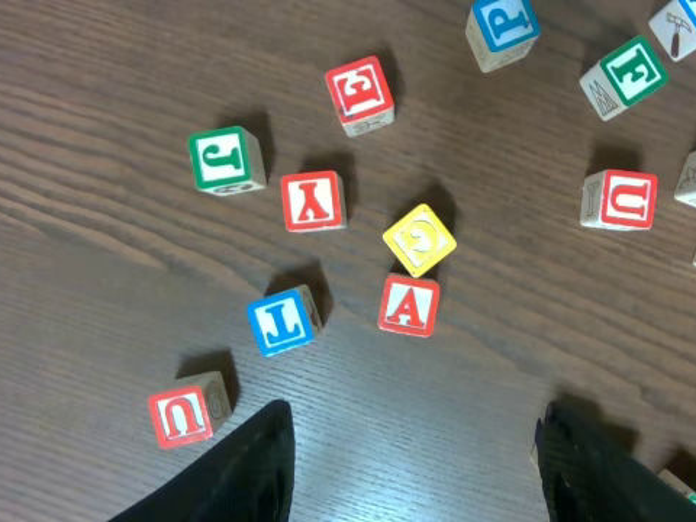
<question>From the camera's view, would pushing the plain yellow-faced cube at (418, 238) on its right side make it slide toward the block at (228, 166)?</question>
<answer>Yes.</answer>
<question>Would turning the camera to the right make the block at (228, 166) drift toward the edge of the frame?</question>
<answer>Yes.</answer>
